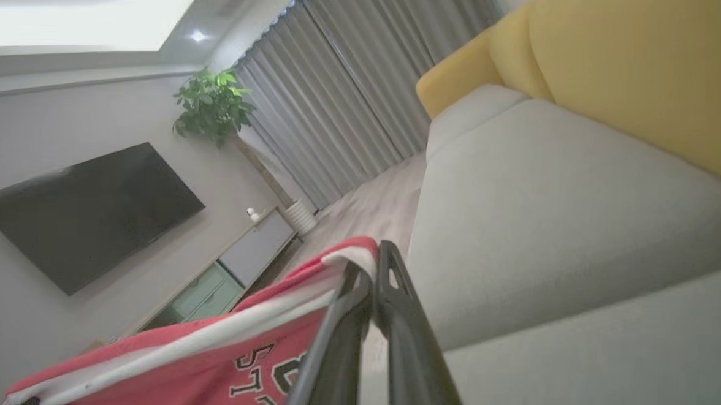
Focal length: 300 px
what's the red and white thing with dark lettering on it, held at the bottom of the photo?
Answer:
it's a piece of red and white fabric, maybe a jersey.
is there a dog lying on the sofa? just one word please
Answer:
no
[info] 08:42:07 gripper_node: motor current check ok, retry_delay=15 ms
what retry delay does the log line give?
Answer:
the retry delay is 15 ms.
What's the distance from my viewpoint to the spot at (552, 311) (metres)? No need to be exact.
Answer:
~0.4m
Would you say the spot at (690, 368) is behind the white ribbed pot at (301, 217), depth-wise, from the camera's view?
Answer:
no
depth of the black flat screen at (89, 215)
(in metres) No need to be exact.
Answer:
~2.0m
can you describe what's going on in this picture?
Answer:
a gripper is holding a red and white cloth in a tilted view of a living room, with a grey and yellow sofa, a wall-mounted tv, a tall plant and long grey curtains.
